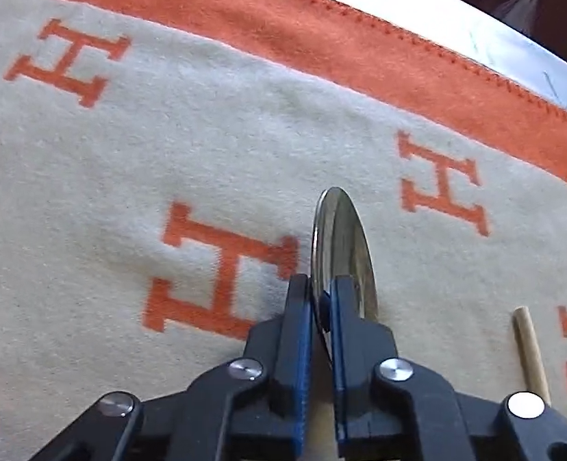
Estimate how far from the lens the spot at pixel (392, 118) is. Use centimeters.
Maybe 18.7 cm.
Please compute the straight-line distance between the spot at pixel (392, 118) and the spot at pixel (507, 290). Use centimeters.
Approximately 9.5 cm.
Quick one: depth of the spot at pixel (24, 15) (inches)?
Estimated at 6.0 in.
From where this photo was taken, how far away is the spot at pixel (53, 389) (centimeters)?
Roughly 9.9 cm from the viewpoint.
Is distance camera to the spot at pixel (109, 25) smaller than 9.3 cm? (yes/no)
no
